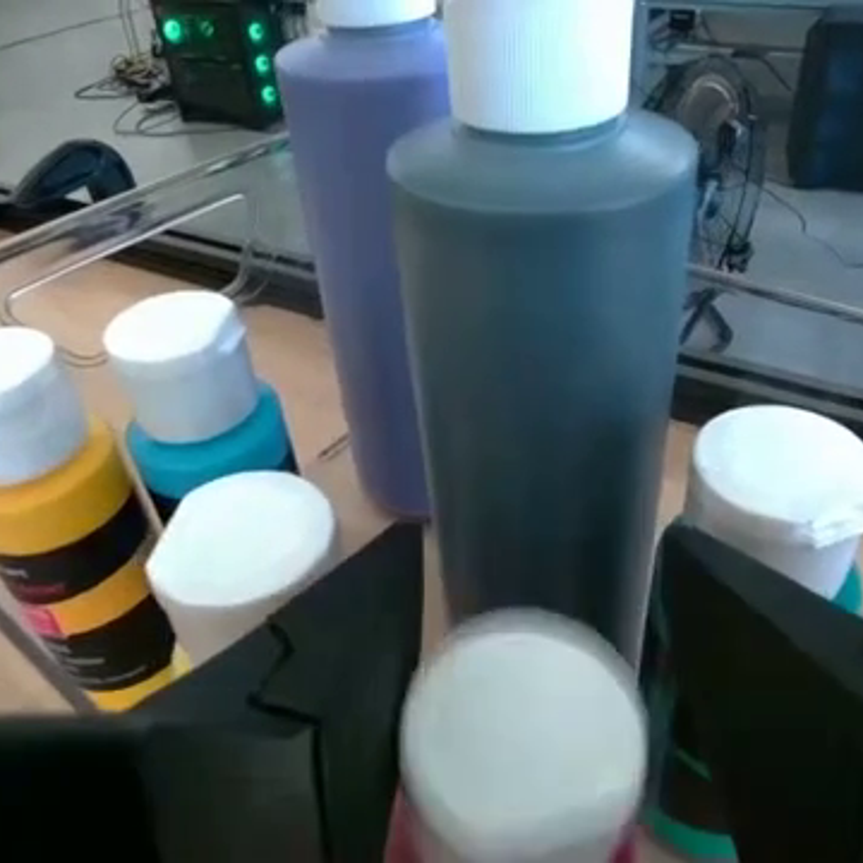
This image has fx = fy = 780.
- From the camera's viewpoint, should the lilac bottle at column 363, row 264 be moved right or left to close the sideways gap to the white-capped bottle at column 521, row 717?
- right
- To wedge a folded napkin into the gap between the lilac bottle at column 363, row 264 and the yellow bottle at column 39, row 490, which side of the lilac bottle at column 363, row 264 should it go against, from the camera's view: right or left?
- left
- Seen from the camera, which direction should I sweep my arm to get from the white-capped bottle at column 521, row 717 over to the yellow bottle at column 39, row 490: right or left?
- left
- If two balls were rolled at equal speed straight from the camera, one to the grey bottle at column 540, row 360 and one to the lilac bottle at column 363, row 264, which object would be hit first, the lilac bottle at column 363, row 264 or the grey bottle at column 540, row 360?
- the grey bottle
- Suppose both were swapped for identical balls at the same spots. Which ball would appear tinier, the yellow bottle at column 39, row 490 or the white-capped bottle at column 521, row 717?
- the yellow bottle
